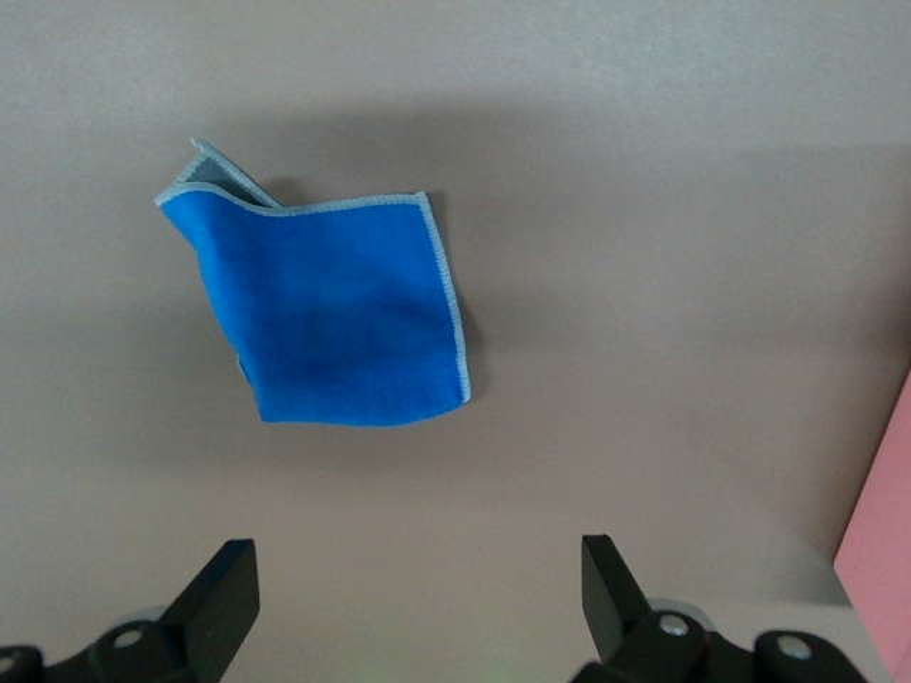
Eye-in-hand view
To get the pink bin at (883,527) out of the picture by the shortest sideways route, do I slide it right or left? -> right
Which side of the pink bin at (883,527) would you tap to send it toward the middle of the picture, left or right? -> right
